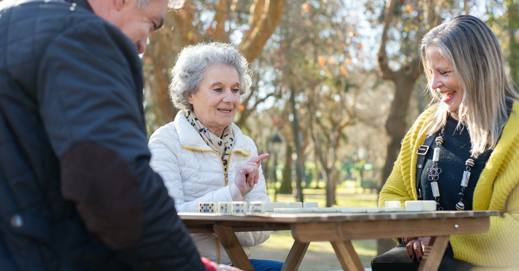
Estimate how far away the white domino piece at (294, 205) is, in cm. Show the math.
Endpoints: (286, 204), (302, 204)
Real size ≈ 6.5 cm
Size in pixels = 302 - 286 = 16 px
Focal length ≈ 590 px
Depth = focal length · real size / size in pixels = 590 · 6.5 / 16 = 239.7 cm
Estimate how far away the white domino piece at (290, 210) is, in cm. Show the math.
Endpoints: (274, 210), (312, 210)
Real size ≈ 14.0 cm
Size in pixels = 312 - 274 = 38 px
Depth = focal length · real size / size in pixels = 590 · 14.0 / 38 = 217.4 cm
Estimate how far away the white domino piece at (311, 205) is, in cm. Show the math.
Endpoints: (302, 204), (318, 204)
Real size ≈ 6.3 cm
Size in pixels = 318 - 302 = 16 px
Depth = focal length · real size / size in pixels = 590 · 6.3 / 16 = 232.3 cm
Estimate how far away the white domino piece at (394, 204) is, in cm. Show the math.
Endpoints: (385, 204), (401, 203)
Real size ≈ 6.5 cm
Size in pixels = √((401 - 385)² + (204 - 203)²) = 16 px
Depth = focal length · real size / size in pixels = 590 · 6.5 / 16 = 239.7 cm
